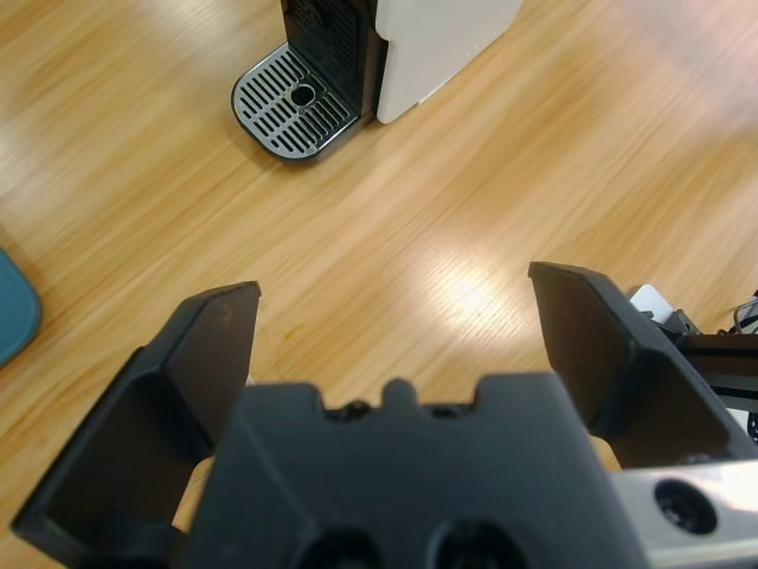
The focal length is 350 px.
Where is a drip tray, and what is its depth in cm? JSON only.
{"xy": [286, 106], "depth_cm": 27.5}
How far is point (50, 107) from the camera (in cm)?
27.0
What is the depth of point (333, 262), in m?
0.29
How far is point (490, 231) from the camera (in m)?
0.32
